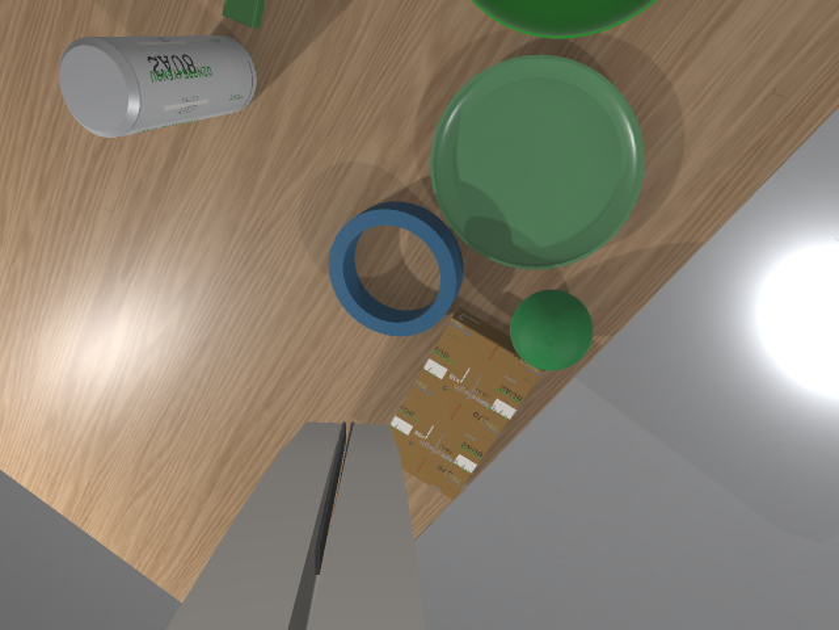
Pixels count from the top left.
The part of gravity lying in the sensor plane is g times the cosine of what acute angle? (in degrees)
61°.
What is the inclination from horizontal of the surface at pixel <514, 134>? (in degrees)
0°.
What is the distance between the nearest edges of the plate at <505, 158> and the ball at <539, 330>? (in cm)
1.4 cm.
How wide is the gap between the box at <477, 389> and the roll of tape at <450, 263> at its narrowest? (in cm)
0.5 cm.
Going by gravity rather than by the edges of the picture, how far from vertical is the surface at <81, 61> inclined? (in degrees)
90°.
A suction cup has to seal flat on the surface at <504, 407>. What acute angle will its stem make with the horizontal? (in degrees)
90°.
